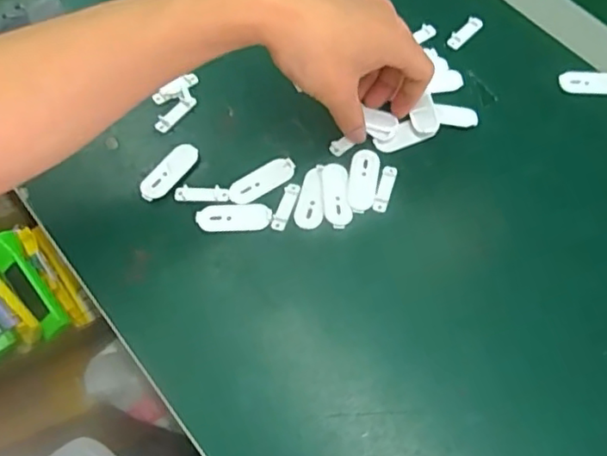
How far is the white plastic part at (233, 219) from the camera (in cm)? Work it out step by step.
Edge pixels: (194, 219), (271, 217)
Real size ≈ 5.2 cm
Size in pixels = sqrt((271 - 194)^2 + (219 - 217)^2) = 77 px
Focal length ≈ 580 px
Depth = focal length * real size / size in pixels = 580 * 5.2 / 77 = 39.2 cm
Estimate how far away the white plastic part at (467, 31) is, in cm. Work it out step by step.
Edge pixels: (449, 47), (479, 18)
Real size ≈ 3.4 cm
Size in pixels = sqrt((479 - 449)^2 + (47 - 18)^2) = 42 px
Depth = focal length * real size / size in pixels = 580 * 3.4 / 42 = 47.0 cm
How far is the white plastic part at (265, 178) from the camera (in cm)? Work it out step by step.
Edge pixels: (229, 200), (293, 163)
Real size ≈ 5.2 cm
Size in pixels = sqrt((293 - 229)^2 + (200 - 163)^2) = 74 px
Depth = focal length * real size / size in pixels = 580 * 5.2 / 74 = 40.8 cm
